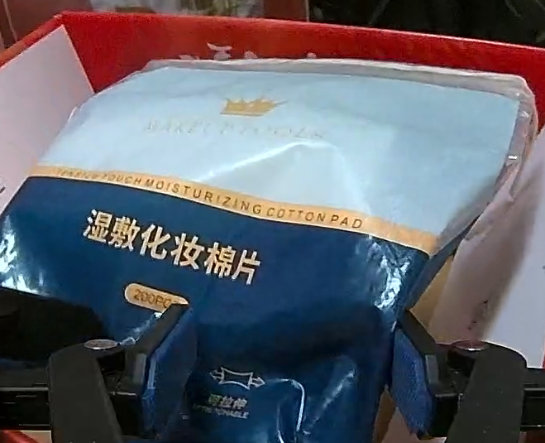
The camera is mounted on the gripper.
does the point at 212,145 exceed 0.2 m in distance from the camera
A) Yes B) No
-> B)
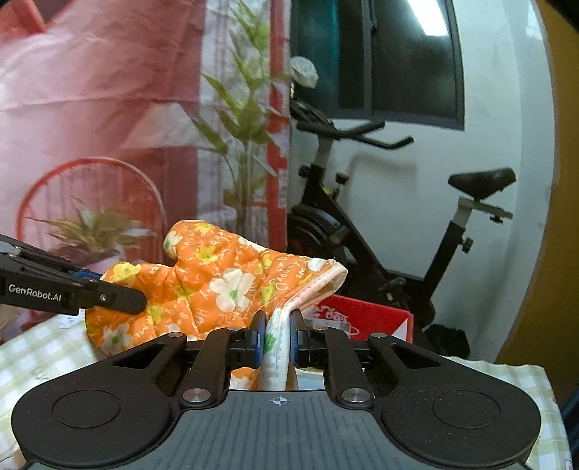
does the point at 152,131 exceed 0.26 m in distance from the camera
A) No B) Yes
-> B)
